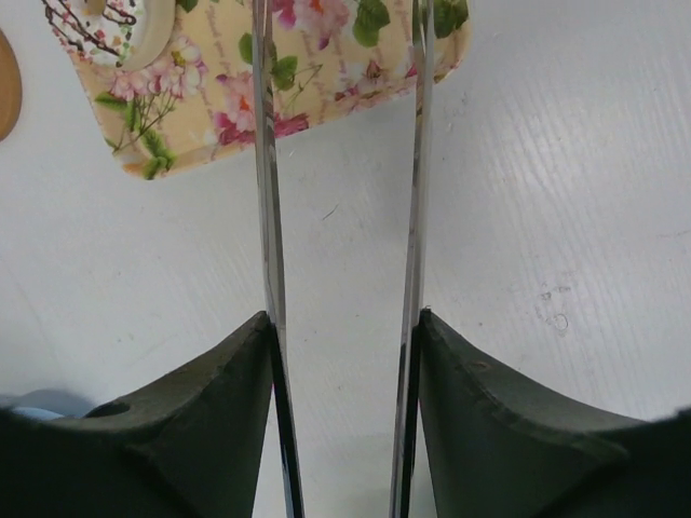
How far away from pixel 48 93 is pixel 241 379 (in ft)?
0.945

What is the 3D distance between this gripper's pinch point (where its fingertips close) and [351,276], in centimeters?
13.6

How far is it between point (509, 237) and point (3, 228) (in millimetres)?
348

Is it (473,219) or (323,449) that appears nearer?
(473,219)

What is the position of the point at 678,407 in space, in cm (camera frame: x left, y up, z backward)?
(-19.1, -8.5, -26.3)

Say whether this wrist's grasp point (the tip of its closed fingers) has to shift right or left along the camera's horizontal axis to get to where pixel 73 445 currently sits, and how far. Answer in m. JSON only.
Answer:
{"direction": "left", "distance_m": 0.025}

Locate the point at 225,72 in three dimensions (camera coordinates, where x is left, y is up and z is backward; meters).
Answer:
(0.067, 0.104, -0.261)

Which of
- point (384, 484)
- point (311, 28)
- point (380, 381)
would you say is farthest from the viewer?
point (384, 484)

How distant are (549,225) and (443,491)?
182mm

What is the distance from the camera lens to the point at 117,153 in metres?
0.278

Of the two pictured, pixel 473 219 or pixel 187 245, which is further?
pixel 187 245

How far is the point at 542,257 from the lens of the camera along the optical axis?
25.5 centimetres

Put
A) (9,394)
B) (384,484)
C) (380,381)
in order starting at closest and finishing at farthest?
(380,381) < (384,484) < (9,394)

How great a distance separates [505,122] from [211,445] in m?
0.217

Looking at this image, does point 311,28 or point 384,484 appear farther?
point 384,484

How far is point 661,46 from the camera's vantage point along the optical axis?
0.213m

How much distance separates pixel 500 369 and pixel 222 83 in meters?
0.231

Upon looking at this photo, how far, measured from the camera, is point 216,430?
80 mm

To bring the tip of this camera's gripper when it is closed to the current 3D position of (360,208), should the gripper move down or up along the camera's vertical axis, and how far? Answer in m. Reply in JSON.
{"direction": "up", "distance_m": 0.048}

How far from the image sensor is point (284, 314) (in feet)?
0.998

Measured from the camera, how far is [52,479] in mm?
42

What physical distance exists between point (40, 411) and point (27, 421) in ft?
1.284

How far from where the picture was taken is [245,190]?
11.13 inches

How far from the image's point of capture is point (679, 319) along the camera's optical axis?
0.814 ft

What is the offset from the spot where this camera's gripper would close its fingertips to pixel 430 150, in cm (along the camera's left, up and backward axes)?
(-4.6, 7.8, -10.2)

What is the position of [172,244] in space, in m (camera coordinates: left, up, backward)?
(0.114, 0.010, -0.307)

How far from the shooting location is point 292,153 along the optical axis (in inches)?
10.61
